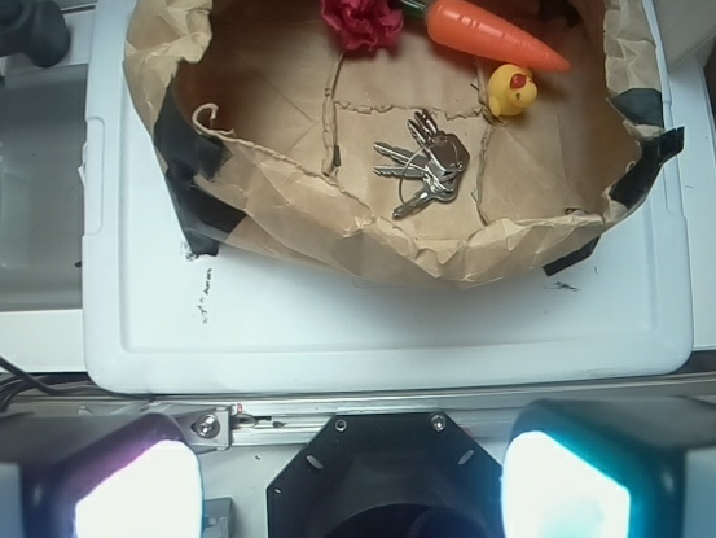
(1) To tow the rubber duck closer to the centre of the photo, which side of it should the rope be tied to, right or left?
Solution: left
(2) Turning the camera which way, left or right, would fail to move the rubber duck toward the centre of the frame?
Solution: left
